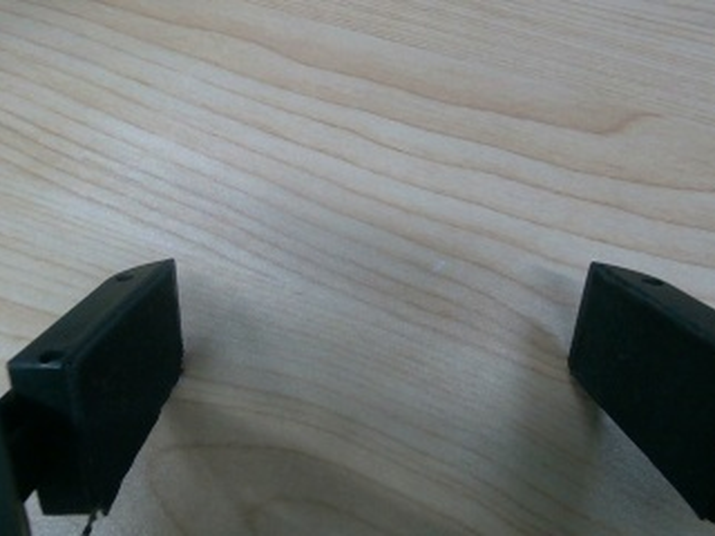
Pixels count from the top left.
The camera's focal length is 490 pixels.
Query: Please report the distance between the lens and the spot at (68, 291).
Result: Somewhere near 0.107 m.
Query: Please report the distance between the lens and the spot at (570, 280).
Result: Somewhere near 0.114 m.
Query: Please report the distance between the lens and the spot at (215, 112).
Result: Somewhere near 0.132 m.
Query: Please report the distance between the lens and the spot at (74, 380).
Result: Somewhere near 0.057 m.
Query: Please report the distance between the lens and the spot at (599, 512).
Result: Somewhere near 0.093 m.
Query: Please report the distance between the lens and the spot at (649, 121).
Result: Somewhere near 0.137 m.
